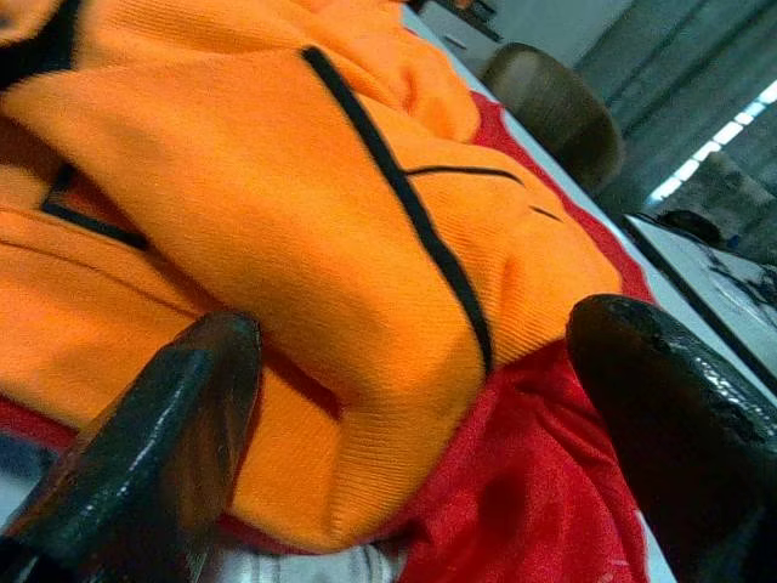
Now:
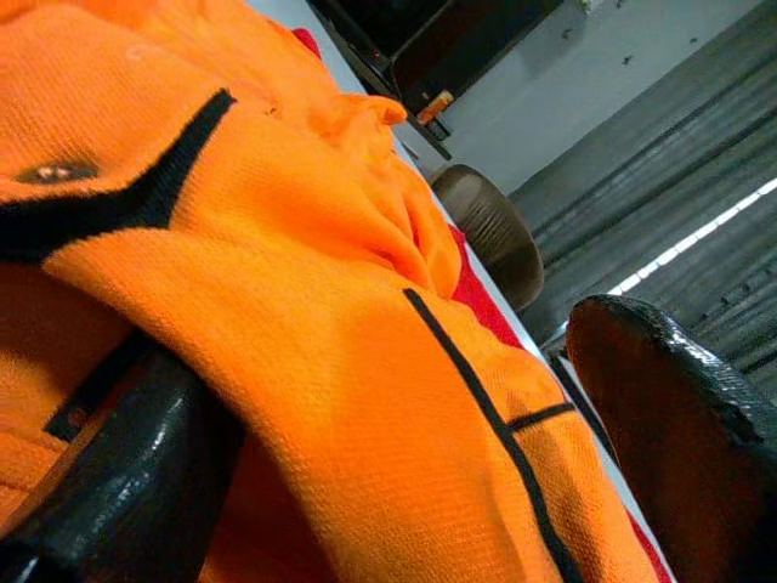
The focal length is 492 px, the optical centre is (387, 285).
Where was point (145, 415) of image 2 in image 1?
on the gripper
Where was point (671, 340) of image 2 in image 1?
on the gripper
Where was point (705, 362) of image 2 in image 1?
on the gripper
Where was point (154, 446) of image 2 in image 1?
on the gripper
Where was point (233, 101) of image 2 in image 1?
out of view
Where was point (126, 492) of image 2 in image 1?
on the gripper
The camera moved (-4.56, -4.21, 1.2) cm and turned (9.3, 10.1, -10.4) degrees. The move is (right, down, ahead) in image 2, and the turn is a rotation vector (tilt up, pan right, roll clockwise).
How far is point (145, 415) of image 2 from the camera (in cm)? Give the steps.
In image 1: it moves with the camera, so can't triangulate
Depth by eye: about 6.1 cm
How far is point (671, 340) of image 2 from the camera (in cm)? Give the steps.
In image 1: it moves with the camera, so can't triangulate
Depth by eye: about 7.7 cm
